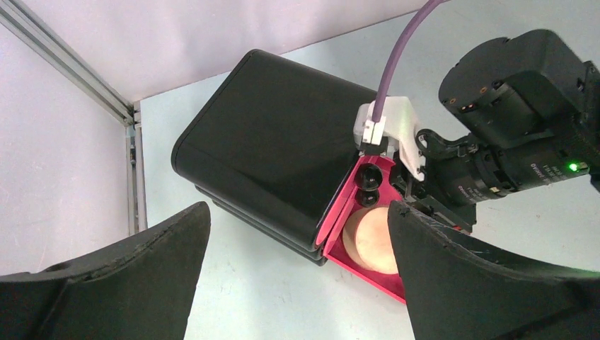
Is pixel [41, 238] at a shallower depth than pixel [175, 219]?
no
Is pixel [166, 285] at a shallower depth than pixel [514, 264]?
no
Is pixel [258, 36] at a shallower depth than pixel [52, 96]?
no
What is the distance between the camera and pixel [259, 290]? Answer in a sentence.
I'd say 44 cm.
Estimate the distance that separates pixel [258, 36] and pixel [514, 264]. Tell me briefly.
Somewhere around 62 cm.
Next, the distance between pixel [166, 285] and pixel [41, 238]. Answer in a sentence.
The distance is about 41 cm.
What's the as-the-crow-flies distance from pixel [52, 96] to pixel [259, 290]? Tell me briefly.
roughly 45 cm
